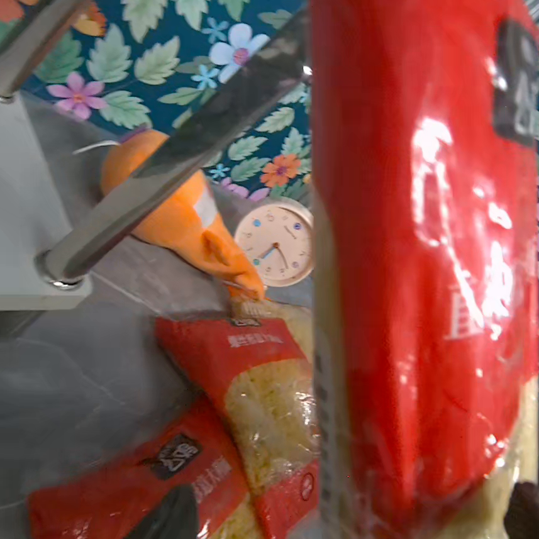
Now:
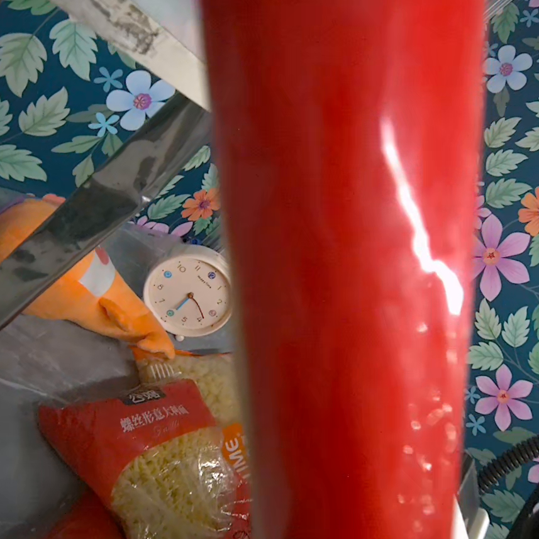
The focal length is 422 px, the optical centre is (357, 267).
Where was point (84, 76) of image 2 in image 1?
[195, 26]
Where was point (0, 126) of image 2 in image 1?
[120, 71]
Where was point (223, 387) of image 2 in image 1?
[305, 333]
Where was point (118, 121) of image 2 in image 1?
[217, 75]
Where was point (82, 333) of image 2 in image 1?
[184, 266]
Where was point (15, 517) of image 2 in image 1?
[141, 409]
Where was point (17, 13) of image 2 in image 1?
out of view
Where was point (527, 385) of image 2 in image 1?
out of view
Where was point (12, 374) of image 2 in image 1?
[132, 288]
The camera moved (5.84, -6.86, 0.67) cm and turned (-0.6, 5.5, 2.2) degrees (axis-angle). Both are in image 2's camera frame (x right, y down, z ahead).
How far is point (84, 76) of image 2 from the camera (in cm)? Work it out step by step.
In image 1: (195, 26)
Lens distortion: small, but non-square pixels can throw off triangulation
Estimated depth ~ 49.8 cm
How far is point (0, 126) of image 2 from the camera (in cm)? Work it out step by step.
In image 1: (120, 71)
Lens distortion: small, but non-square pixels can throw off triangulation
Estimated depth ~ 48.4 cm
